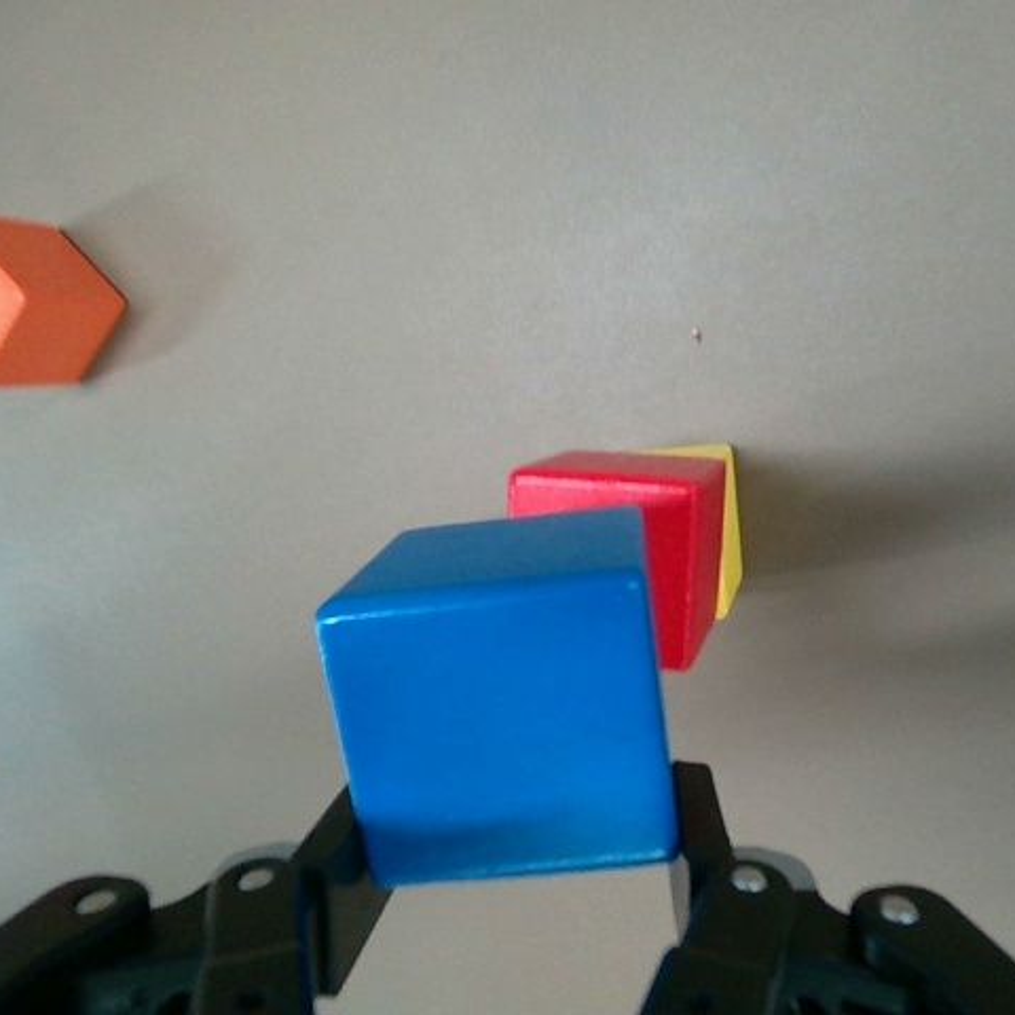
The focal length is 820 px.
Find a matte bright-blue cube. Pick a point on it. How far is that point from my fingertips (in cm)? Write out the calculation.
Where the fingertips would meet: pixel (539, 808), depth ~ 16.4 cm
Matte bright-blue cube: pixel (502, 703), depth ~ 12.8 cm
Ahead = object depth - fingertip depth = 12.8 - 16.4 = -3.6 cm
Right of the fingertips ~ -0.3 cm
Down from the fingertips ~ -3.0 cm
Total distance = sqrt(ahead**2 + right**2 + down**2) = sqrt((-3.6)**2 + (-0.3)**2 + (-3.0)**2) = 4.7 cm
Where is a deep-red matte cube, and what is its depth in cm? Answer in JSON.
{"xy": [688, 563], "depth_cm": 19.9}
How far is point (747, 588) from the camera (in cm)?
29.5
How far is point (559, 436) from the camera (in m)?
0.304
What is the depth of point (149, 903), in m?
0.109
